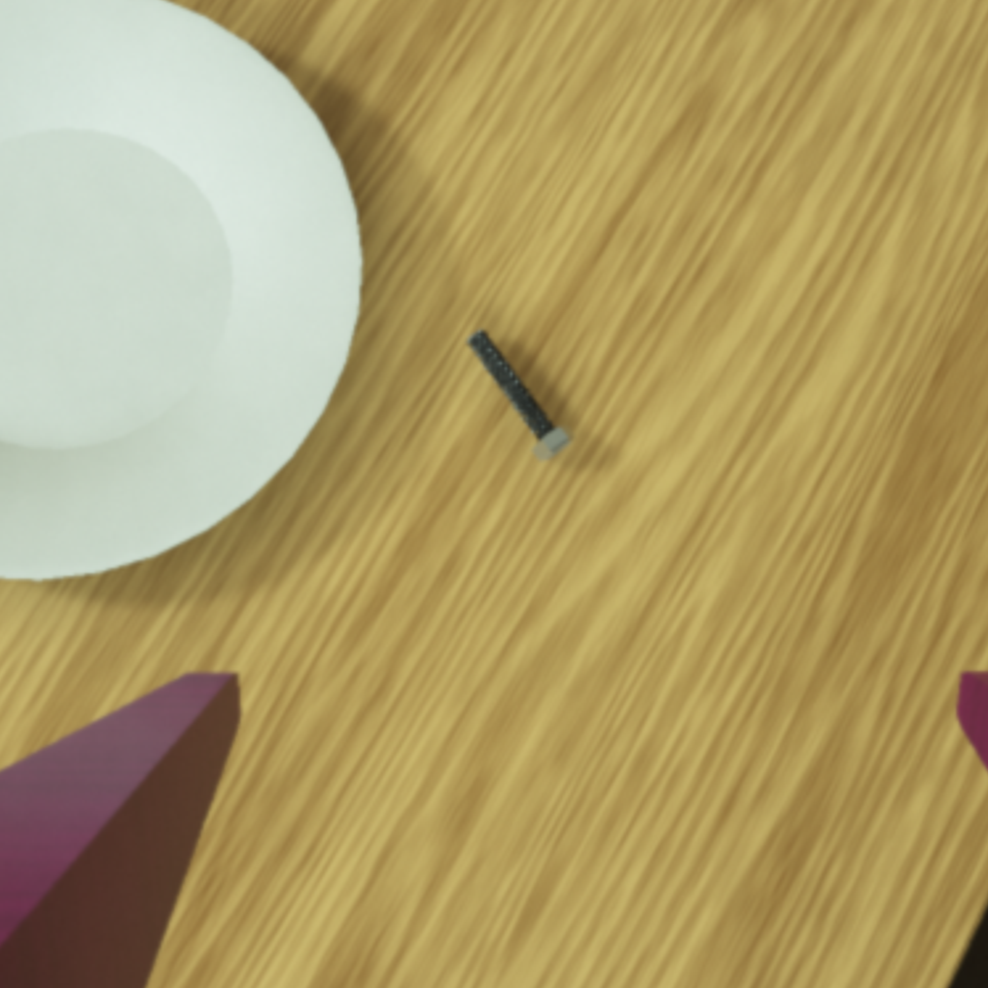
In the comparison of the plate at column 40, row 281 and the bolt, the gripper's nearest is the bolt.
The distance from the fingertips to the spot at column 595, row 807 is 0.159 m.
